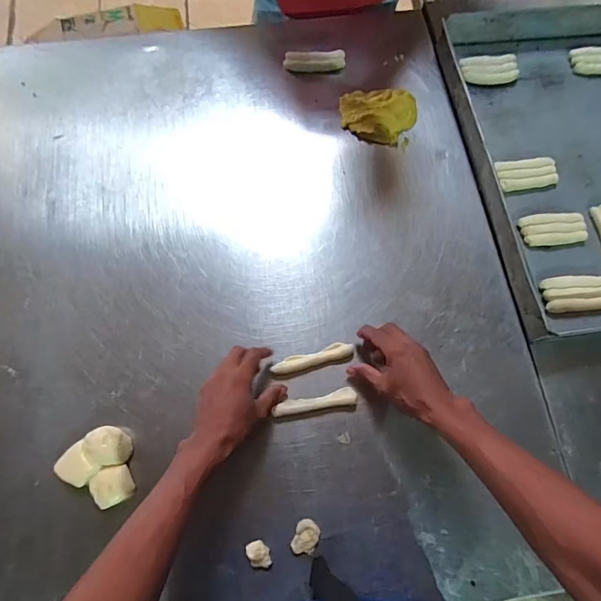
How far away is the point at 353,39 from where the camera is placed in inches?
31.13

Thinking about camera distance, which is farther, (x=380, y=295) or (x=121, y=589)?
(x=380, y=295)

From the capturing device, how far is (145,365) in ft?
1.991

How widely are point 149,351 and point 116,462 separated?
15.7 cm

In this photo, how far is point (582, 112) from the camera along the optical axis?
0.794 metres

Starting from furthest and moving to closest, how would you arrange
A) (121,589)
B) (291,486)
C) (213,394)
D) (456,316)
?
(456,316)
(291,486)
(213,394)
(121,589)

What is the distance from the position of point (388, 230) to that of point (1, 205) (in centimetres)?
63.7

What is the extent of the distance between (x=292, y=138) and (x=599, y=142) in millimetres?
568

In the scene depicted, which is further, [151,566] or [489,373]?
[489,373]

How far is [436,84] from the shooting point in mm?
792

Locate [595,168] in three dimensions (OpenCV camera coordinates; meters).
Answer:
(0.534, -0.239, 0.747)

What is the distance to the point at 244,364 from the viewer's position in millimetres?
528

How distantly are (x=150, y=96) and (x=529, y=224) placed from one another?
0.706 metres

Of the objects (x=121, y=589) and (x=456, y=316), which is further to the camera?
(x=456, y=316)

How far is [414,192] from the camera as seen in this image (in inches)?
27.51

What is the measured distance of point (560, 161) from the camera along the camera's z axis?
0.744 m

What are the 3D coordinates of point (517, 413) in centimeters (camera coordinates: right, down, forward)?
(31.1, 16.2, 59.2)

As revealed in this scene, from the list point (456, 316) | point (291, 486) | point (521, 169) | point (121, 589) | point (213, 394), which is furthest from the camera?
point (521, 169)

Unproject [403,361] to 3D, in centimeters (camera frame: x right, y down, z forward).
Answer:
(12.8, 7.6, 51.4)

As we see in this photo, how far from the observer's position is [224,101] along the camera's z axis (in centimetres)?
76.0

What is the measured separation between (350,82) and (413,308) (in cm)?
45.4

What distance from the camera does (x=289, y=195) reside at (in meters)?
0.706

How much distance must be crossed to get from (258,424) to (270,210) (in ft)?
1.134
